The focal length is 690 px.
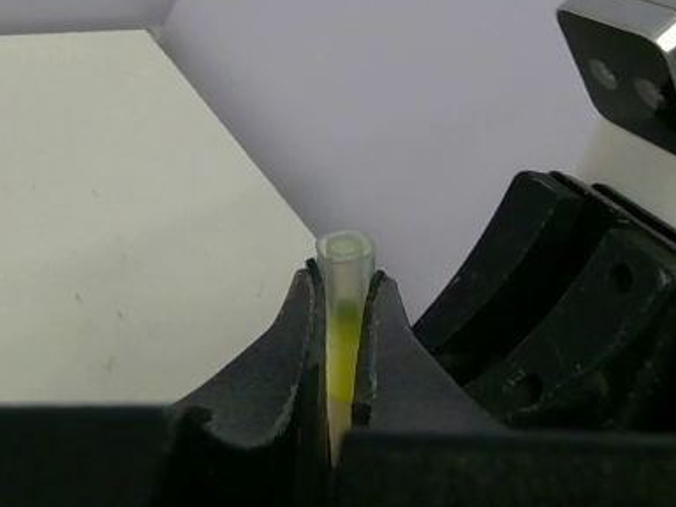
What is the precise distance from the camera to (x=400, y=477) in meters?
0.034

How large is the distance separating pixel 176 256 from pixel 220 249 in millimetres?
52

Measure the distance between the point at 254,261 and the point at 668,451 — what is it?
69.9 cm

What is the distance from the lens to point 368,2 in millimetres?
722

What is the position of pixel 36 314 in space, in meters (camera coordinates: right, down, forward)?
(-0.235, 0.046, 0.555)

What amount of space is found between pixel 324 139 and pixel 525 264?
2.112 ft

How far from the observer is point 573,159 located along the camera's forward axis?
25.81 inches

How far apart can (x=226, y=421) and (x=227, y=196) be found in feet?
2.291

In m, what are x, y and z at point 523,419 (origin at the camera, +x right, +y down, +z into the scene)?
(0.043, 0.039, 0.160)

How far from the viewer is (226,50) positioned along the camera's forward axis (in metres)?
0.844

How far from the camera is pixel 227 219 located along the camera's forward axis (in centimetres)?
73.9

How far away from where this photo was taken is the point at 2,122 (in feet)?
2.109

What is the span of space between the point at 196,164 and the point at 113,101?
4.29 inches

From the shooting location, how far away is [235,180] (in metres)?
0.781

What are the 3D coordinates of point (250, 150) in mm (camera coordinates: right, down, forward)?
(-109, -130, 869)

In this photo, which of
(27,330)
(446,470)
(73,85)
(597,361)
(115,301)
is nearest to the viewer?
(446,470)

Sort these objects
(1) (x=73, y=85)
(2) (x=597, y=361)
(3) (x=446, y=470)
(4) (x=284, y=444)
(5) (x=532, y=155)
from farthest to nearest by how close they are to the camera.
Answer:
(1) (x=73, y=85) > (5) (x=532, y=155) > (2) (x=597, y=361) > (4) (x=284, y=444) > (3) (x=446, y=470)

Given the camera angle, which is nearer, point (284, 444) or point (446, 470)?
point (446, 470)

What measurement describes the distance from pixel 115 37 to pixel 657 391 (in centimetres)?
78.3

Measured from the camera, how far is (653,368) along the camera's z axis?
6.19 inches

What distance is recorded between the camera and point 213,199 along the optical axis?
0.745 meters

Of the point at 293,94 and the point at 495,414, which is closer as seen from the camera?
the point at 495,414

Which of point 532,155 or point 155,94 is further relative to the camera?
point 155,94
